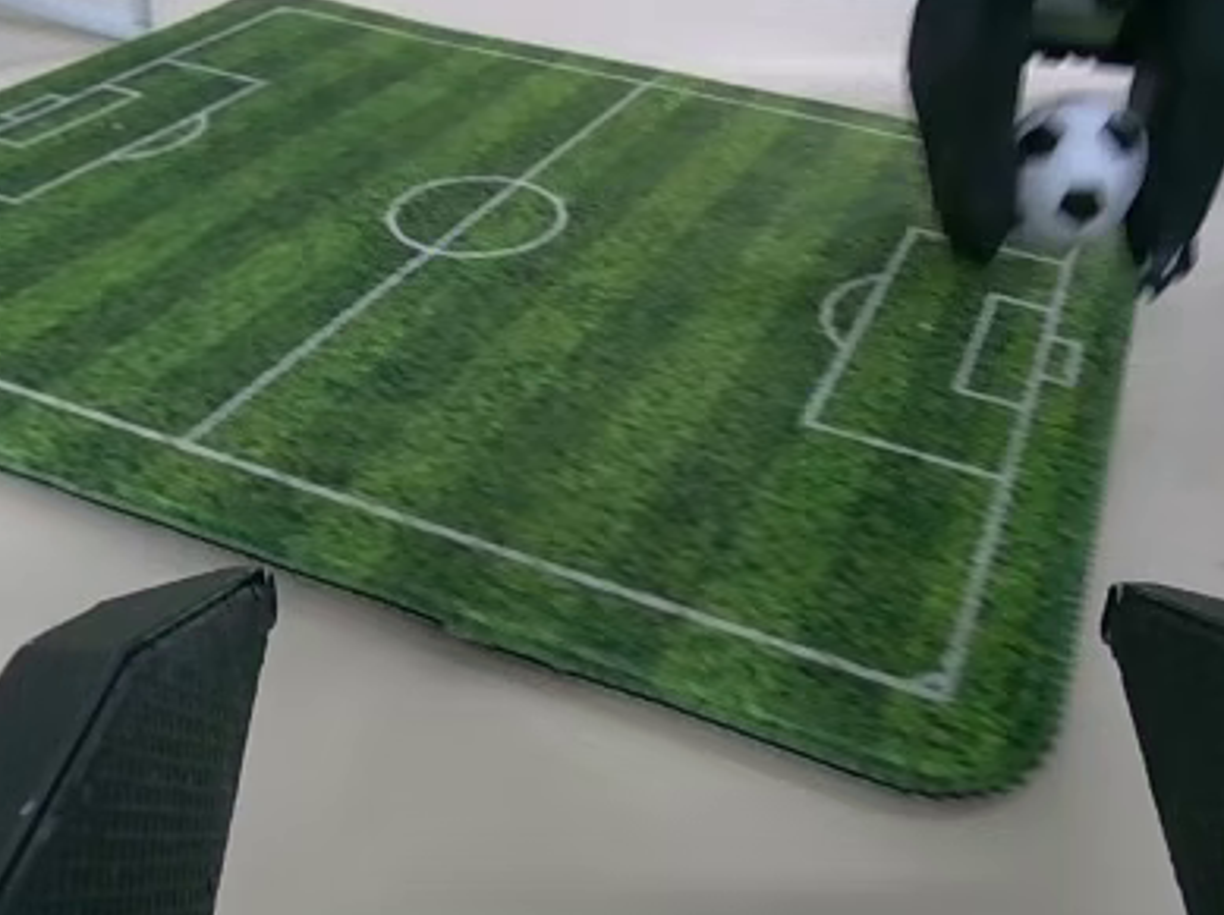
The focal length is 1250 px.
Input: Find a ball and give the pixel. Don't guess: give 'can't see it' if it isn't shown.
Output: <1080, 168>
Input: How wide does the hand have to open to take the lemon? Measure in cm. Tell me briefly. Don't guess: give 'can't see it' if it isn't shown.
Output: can't see it
